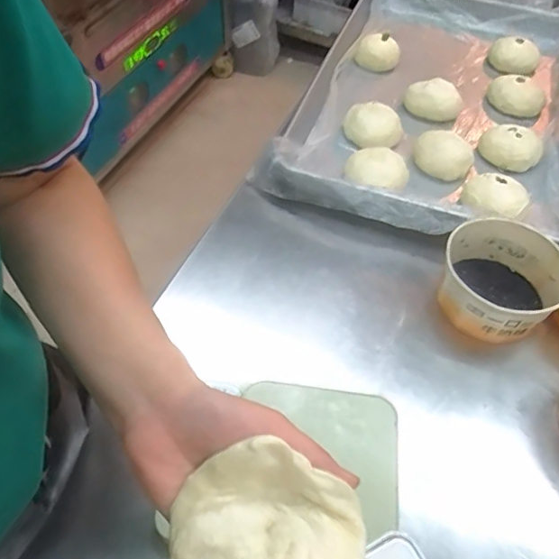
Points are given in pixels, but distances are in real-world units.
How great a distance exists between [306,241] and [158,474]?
426mm

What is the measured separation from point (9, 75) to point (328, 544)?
0.955 ft

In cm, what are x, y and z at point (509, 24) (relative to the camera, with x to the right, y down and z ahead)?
(45.3, -49.7, 102.9)

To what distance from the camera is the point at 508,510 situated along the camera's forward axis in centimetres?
45.5

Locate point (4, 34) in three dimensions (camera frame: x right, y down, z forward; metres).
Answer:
(-0.133, -0.119, 0.264)

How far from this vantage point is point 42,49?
0.29 metres

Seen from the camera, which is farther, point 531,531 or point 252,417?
point 531,531

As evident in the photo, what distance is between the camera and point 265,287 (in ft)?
1.97

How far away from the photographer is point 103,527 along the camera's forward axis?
0.43m

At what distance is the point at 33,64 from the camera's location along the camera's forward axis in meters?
0.29

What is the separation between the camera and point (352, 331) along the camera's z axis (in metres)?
0.56

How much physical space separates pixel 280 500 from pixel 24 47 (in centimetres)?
27.2

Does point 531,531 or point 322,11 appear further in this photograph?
point 322,11

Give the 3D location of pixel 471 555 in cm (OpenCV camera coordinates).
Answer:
(16.5, 23.7, 43.2)

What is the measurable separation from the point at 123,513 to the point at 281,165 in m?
0.44

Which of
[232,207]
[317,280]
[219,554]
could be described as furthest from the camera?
[232,207]

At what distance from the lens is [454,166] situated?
730 millimetres

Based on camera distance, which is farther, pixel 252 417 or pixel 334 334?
pixel 334 334

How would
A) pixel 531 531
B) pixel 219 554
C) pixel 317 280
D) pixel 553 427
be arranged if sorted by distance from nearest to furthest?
pixel 219 554, pixel 531 531, pixel 553 427, pixel 317 280

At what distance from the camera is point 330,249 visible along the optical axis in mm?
655

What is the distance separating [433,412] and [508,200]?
12.40 inches

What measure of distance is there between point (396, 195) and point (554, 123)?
39.6cm

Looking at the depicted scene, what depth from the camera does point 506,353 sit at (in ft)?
1.82
